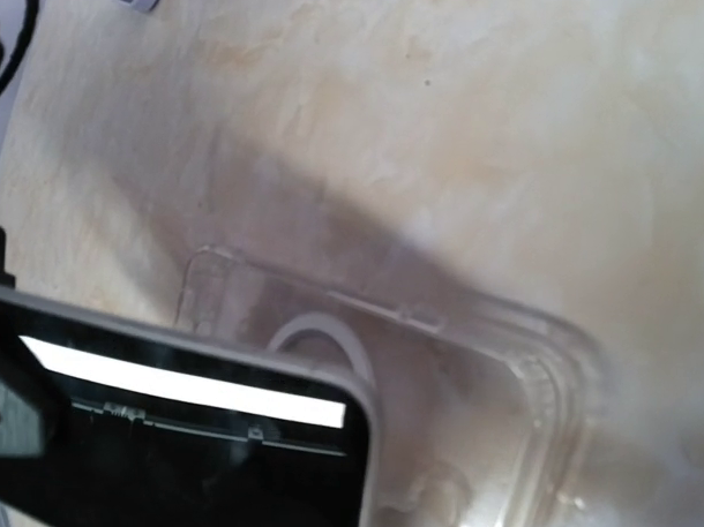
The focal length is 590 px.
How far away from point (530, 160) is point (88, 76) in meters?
0.371

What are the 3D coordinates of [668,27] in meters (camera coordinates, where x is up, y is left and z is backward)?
(0.050, -0.067, -0.111)

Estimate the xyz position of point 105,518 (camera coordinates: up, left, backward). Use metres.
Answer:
(-0.068, 0.065, -0.142)

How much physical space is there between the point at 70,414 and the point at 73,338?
2.1 centimetres

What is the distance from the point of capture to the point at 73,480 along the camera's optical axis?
0.145 meters

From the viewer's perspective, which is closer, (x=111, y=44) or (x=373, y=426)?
(x=373, y=426)

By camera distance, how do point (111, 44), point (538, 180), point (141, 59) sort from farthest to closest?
point (111, 44) > point (141, 59) > point (538, 180)

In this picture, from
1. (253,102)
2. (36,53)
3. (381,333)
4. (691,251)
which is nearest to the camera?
(691,251)

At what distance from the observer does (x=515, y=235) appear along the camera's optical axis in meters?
0.132

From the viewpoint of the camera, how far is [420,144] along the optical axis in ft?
0.517

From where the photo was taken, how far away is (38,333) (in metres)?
0.144

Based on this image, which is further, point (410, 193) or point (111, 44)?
point (111, 44)

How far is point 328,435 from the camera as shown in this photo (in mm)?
118

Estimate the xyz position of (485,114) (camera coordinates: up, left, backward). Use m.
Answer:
(0.037, -0.033, -0.143)

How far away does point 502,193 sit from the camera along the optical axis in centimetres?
13.6

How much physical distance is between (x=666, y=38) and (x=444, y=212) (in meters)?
0.066

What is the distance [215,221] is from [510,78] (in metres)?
0.133

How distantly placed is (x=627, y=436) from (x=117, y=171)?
0.296m

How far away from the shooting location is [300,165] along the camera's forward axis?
0.194 meters

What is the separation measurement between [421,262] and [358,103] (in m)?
0.058

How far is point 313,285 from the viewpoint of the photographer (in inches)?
7.09

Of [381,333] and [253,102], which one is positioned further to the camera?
[253,102]

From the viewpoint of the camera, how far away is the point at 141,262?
0.275m
